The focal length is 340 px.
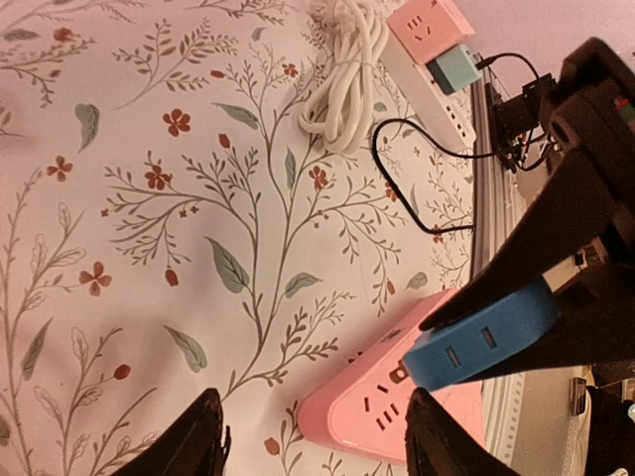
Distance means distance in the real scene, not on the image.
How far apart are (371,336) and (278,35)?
234mm

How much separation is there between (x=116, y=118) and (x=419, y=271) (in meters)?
0.23

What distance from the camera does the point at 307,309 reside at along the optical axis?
0.614ft

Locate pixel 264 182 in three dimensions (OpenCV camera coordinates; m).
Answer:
(-0.029, -0.029, 0.192)

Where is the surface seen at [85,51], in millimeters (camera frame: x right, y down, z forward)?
(-129, -102, 142)

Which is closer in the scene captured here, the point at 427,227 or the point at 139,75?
the point at 139,75

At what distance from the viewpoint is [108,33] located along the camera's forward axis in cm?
15.2

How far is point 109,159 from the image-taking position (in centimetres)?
14.1

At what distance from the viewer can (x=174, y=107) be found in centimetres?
16.9

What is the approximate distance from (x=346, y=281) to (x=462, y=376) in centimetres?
12.2

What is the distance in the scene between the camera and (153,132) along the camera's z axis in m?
0.16

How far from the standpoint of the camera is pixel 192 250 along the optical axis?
0.16 metres

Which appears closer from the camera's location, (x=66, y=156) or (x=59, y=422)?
(x=59, y=422)

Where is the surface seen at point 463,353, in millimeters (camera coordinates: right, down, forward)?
(45, 37, 91)

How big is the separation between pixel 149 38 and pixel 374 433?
259mm

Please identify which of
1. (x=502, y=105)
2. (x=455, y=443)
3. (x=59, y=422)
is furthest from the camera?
(x=502, y=105)

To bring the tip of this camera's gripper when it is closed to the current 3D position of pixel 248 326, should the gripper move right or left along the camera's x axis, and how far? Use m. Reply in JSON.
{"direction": "left", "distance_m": 0.033}

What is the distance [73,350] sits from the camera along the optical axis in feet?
0.37

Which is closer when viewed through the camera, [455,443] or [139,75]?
[455,443]

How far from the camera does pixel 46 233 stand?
11.6cm

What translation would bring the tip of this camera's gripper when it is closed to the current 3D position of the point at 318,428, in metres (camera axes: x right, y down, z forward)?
(0.002, 0.043, 0.053)

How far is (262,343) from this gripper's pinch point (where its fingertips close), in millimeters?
78

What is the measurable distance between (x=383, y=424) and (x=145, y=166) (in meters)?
0.18

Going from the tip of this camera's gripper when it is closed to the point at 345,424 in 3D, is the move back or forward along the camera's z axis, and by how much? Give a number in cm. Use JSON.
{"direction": "forward", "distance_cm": 5.2}

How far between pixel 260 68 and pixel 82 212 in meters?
0.15

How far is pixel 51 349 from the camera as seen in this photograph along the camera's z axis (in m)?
0.11

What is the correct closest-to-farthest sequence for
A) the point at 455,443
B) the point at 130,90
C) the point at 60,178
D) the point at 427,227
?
the point at 455,443, the point at 60,178, the point at 130,90, the point at 427,227
